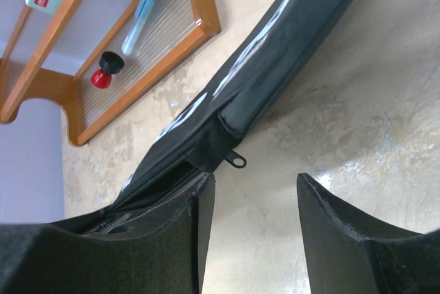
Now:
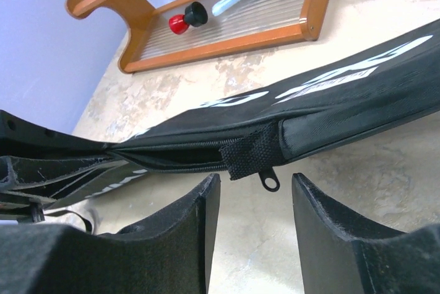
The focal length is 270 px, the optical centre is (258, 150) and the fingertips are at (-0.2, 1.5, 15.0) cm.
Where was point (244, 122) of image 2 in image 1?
[194, 129]
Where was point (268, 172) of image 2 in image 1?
[231, 155]
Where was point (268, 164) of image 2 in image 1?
[227, 149]
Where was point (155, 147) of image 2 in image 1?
[142, 187]
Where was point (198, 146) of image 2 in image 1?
[173, 167]
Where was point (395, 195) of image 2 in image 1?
[339, 121]
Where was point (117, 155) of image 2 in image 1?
[117, 214]
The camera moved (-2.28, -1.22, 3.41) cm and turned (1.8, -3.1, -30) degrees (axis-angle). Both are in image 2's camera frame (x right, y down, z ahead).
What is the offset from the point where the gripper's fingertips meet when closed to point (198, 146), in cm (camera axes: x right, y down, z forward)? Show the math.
Same point in image 1: (173, 167)
Lens distortion: too large to triangulate
Depth by eye ≈ 16.5 cm
Right of the camera = (x - centre x) * depth / focal length = (198 - 258) * 16.5 / 270 = -3.7 cm
Down from the camera = (y - centre y) * depth / focal length = (146 - 150) * 16.5 / 270 = -0.2 cm
Offset = (right, down, depth) - fingertips = (-3.7, -0.2, 16.5) - (-0.2, 1.5, 15.0) = (-3.5, -1.7, 1.5) cm
Between the fingers? no
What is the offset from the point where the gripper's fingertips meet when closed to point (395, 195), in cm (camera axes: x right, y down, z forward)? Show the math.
Same point in image 1: (339, 121)
Lens distortion: small
Without the rotation = (339, 121) rotated by (-1.8, 3.1, 30) degrees = (356, 178)
Parallax in x = 356 - 395 = -39 px
Pixels from centre = 356 - 258 = 98 px
Depth = (focal length * move right - pixels from centre * move ahead) / parallax = (270 * (-2.28) - 98 * 3.41) / (-39) = (-615.6 - 334.18) / (-39) = -949.78 / (-39) = 24.4 cm
Right of the camera = (x - centre x) * depth / focal length = (395 - 258) * 24.4 / 270 = 12.4 cm
Down from the camera = (y - centre y) * depth / focal length = (195 - 150) * 24.4 / 270 = 4.1 cm
Offset = (right, down, depth) - fingertips = (12.4, 4.1, 24.4) - (-0.2, 1.5, 15.0) = (12.6, 2.6, 9.4) cm
Between the fingers? no
